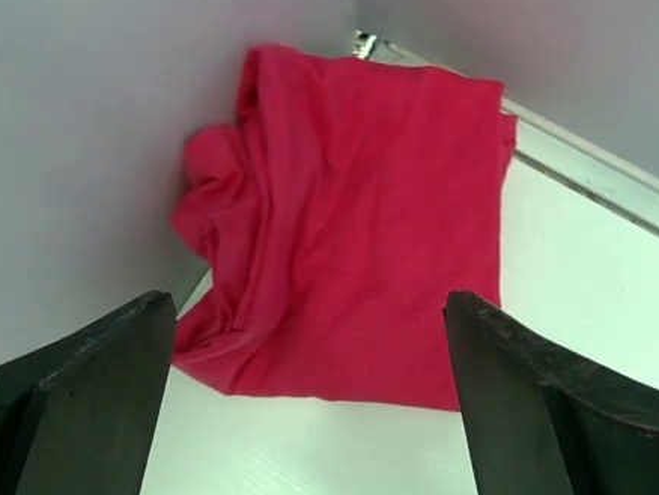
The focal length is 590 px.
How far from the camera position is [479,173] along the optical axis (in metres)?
0.349

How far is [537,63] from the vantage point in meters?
0.337

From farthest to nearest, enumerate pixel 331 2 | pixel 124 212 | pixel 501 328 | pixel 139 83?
pixel 331 2, pixel 124 212, pixel 139 83, pixel 501 328

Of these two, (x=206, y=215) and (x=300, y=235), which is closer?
(x=206, y=215)

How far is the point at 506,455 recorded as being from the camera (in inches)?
4.13

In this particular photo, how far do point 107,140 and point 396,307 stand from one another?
179 mm

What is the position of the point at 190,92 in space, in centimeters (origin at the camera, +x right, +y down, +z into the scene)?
(-7.4, -8.2, 31.0)

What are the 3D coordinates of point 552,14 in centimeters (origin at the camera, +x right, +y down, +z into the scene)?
(11.3, -11.8, 29.4)

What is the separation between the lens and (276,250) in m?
0.313

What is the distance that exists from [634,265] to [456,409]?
141 millimetres

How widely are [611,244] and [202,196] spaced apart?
0.248 metres

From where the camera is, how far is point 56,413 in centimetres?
8.9

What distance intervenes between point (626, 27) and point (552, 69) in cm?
6.4

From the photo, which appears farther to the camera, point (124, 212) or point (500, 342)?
point (124, 212)

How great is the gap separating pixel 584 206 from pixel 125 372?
0.325m

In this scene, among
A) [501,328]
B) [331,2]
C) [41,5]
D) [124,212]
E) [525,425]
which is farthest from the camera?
[331,2]

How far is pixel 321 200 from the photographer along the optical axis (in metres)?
0.356

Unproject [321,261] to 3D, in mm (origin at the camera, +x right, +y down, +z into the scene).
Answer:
(-5, 8, 353)

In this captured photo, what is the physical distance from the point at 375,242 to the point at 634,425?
0.285m

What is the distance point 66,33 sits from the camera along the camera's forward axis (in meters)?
0.221

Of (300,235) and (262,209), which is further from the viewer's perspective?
(300,235)

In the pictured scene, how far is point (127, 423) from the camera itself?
4.64 inches

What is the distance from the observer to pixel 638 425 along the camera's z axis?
2.55 inches
